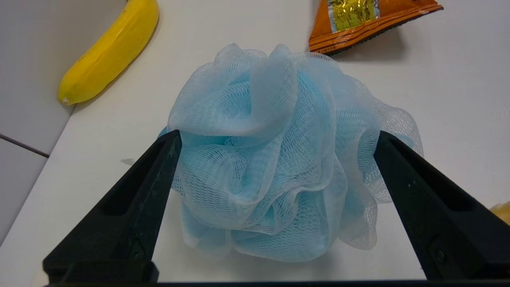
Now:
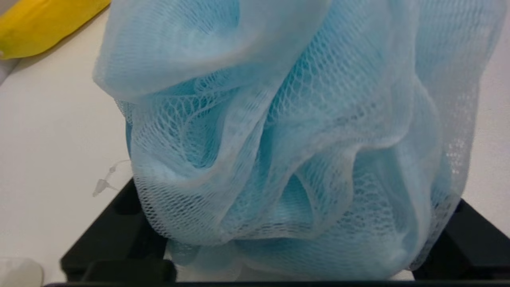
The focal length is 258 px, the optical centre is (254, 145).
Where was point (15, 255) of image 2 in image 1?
hidden
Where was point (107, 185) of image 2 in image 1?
hidden
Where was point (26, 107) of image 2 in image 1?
[87, 141]
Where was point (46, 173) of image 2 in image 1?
hidden
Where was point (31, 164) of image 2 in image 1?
[98, 185]
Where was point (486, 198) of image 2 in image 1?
hidden
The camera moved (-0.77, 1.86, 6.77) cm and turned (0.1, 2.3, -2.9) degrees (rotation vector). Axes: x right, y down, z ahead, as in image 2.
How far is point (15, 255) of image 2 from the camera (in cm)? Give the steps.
Same point in image 1: hidden, so can't triangulate
Depth by eye ≈ 15.7 cm
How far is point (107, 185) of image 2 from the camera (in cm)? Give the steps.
Same point in image 1: hidden, so can't triangulate
Depth by eye ≈ 16.7 cm
